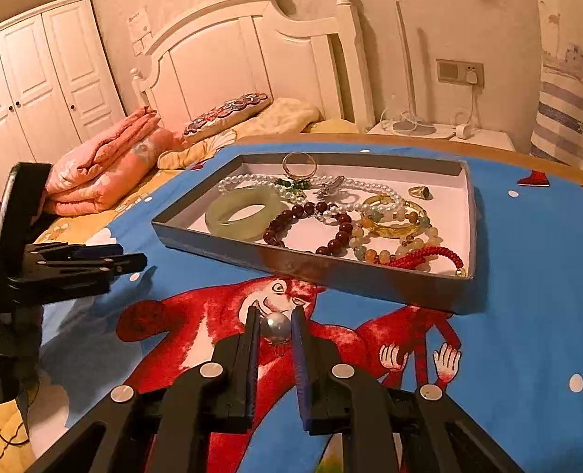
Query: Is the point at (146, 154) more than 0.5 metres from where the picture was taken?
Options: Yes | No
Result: Yes
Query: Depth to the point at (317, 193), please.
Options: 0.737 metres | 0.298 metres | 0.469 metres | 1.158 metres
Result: 0.298 metres
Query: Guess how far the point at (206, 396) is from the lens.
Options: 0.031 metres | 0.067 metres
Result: 0.067 metres
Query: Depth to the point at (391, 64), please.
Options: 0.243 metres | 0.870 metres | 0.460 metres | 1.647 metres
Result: 0.870 metres
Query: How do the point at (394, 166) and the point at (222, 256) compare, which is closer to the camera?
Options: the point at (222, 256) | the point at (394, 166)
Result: the point at (222, 256)
